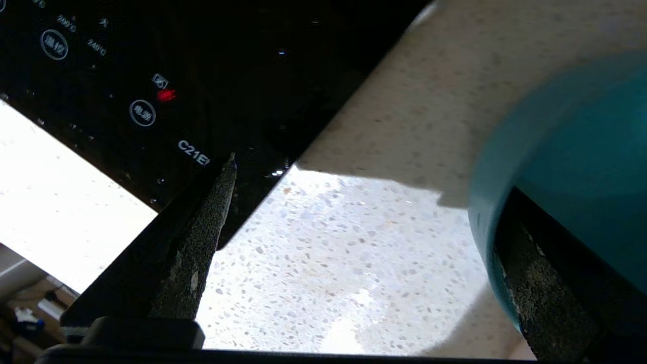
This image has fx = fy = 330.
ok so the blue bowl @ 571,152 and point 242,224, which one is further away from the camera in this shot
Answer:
Point 242,224
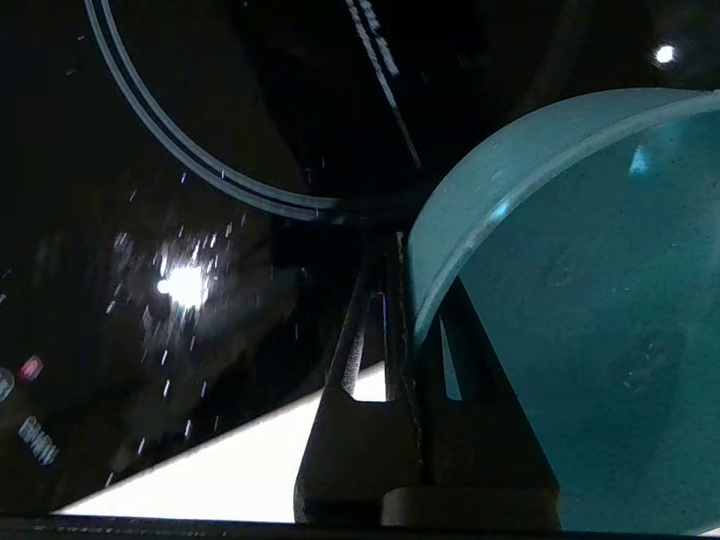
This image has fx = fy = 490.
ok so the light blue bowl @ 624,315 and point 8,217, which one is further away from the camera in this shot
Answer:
Point 8,217
